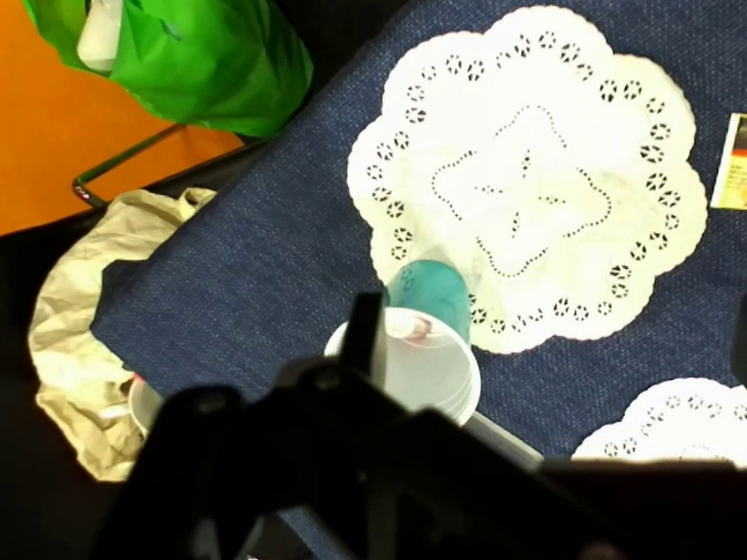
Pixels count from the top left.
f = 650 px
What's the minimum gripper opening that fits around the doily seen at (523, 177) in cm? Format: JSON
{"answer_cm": 23.8}
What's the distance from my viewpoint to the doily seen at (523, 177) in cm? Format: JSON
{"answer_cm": 46.1}
